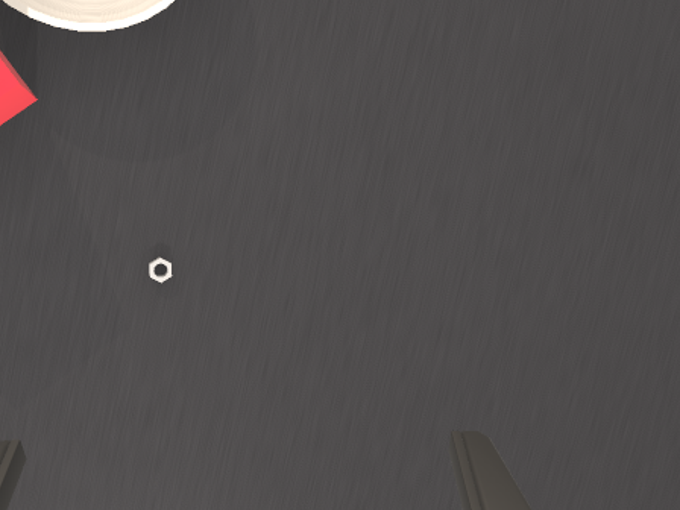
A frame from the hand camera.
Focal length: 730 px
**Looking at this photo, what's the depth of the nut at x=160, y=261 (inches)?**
12.5

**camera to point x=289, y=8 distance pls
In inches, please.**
12.9

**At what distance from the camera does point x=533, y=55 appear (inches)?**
14.3

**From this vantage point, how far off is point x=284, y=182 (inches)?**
13.2

